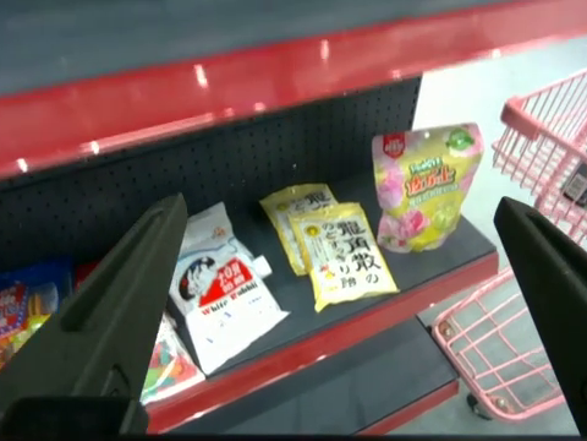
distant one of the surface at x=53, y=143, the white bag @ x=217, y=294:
The white bag @ x=217, y=294.
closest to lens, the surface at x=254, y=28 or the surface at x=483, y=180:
The surface at x=254, y=28.
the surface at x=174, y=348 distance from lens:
21 inches.
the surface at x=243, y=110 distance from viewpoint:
11 inches.
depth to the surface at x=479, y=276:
26 inches.
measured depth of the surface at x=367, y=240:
26 inches.
